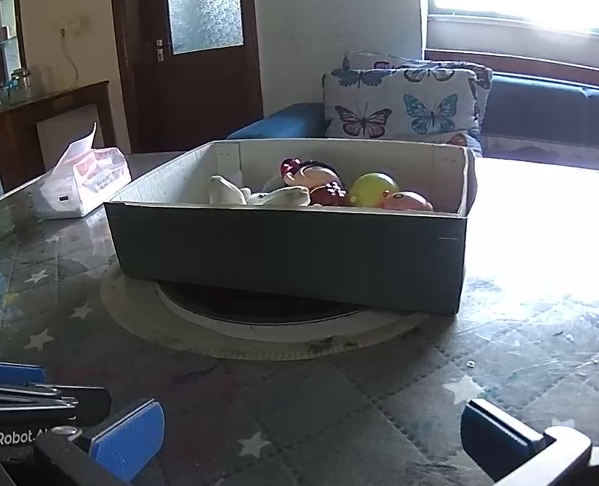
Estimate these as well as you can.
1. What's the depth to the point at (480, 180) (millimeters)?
545 mm
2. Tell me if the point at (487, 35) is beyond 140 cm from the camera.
yes
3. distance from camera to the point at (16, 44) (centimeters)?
266.7 cm
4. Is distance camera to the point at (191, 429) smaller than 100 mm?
no
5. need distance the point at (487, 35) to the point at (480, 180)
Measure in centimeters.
212.0 cm
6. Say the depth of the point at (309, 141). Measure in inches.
18.3 in
